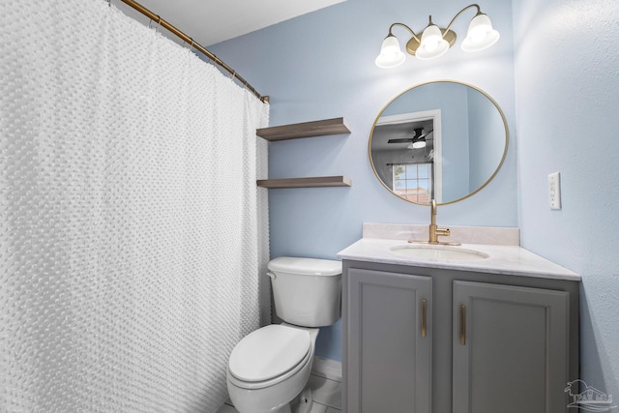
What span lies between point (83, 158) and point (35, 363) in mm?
630

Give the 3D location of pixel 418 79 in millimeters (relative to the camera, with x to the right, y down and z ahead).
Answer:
(651, -758, 1450)

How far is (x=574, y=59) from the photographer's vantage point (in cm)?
75

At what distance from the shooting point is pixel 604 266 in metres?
0.65

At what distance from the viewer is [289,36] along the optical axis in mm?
1783

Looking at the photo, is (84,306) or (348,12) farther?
(348,12)

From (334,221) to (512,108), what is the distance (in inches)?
45.8

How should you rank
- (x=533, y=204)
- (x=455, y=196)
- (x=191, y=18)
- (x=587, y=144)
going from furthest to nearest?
(x=191, y=18)
(x=455, y=196)
(x=533, y=204)
(x=587, y=144)

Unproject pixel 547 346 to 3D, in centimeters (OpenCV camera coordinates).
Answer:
(77, 45, 79)

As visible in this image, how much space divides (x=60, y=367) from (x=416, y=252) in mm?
1510

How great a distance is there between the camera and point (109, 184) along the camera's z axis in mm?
887

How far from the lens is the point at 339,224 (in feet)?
5.36

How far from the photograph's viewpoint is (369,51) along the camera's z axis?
1556mm

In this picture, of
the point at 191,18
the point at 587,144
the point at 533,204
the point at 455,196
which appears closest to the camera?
the point at 587,144

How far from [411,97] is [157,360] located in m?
1.87

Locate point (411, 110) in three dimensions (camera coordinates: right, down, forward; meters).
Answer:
(0.62, -0.58, 1.46)

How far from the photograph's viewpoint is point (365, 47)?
1.57 meters

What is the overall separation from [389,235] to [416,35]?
121cm

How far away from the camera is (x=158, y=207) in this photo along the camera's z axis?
105 cm

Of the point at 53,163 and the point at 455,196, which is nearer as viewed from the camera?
the point at 53,163

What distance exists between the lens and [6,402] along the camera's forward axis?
0.65 metres

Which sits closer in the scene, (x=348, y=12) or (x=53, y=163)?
(x=53, y=163)

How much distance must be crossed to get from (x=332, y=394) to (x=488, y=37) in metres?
2.14
